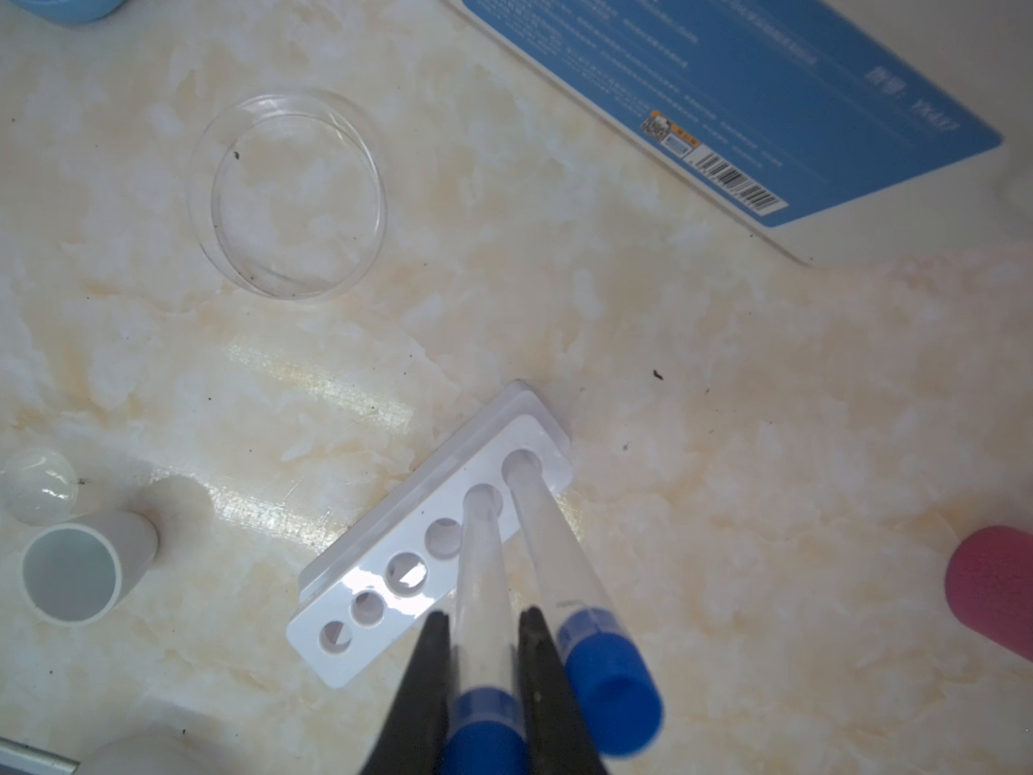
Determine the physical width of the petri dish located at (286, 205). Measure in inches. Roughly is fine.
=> 4 inches.
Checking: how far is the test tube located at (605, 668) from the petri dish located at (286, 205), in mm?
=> 232 millimeters.
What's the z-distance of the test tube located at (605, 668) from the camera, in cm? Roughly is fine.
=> 7 centimeters.
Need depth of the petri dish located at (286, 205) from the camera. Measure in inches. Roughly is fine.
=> 9 inches.
